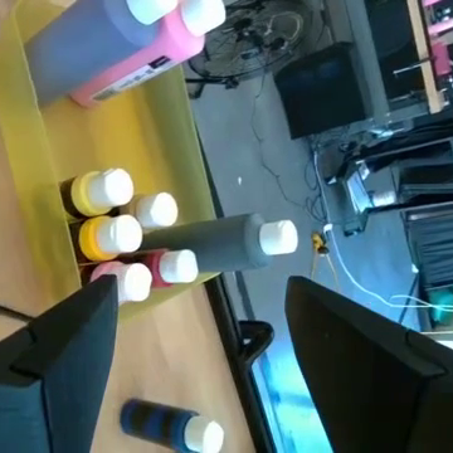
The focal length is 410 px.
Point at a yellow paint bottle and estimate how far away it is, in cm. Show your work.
Pixel: (98, 190)
Endpoints: (92, 171), (103, 214)
Size in the image = √((103 - 92)² + (214 - 171)²) = 44 px
Actual size ≈ 3.2 cm
Distance = focal length · actual size / size in the image = 410 · 3.2 / 44 = 29.8 cm
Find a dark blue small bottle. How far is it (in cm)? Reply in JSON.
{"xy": [171, 427], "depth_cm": 34.9}
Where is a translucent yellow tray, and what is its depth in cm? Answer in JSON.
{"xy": [67, 140], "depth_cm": 38.6}
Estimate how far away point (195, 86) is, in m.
1.987
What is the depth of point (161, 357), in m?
0.440
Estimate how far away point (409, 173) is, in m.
3.235
